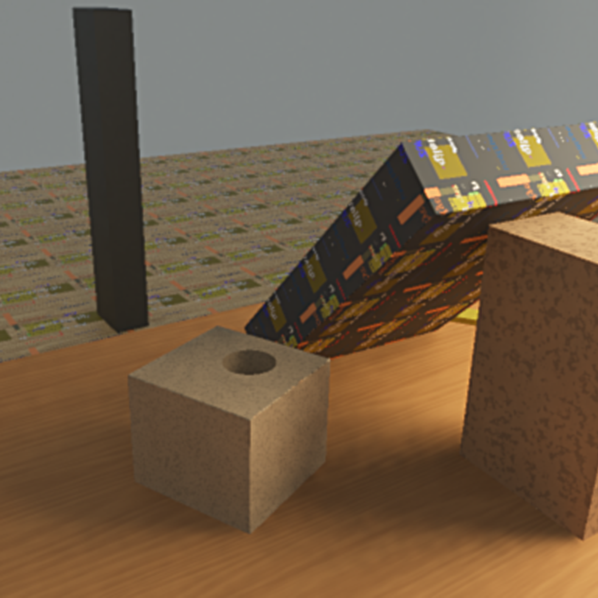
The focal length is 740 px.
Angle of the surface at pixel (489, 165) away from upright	46 deg
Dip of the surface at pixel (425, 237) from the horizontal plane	45 deg
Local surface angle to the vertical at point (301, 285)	0 deg
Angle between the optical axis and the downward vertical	68 deg
